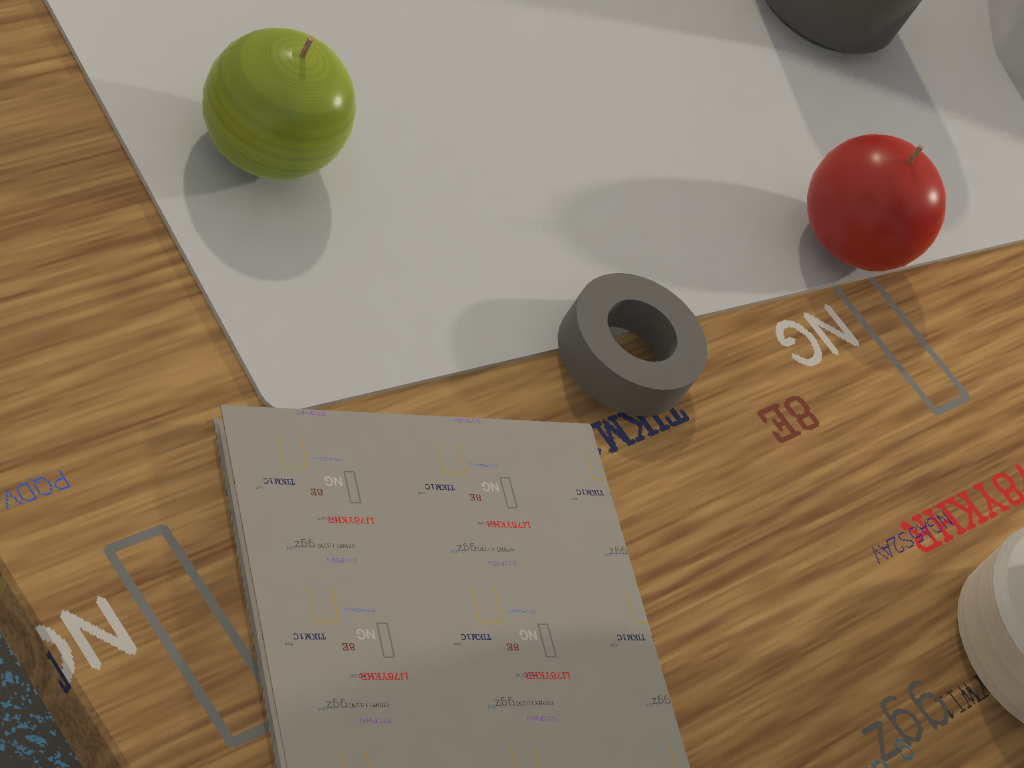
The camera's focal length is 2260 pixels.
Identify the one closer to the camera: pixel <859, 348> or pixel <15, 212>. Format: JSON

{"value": "pixel <15, 212>"}

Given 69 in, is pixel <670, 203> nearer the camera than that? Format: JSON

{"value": true}

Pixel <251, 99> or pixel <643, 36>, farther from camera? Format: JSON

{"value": "pixel <643, 36>"}

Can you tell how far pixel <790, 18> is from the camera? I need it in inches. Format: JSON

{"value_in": 44.2}

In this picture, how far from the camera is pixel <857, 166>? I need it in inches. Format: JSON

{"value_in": 39.6}

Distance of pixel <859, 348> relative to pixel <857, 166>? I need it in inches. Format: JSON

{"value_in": 3.2}

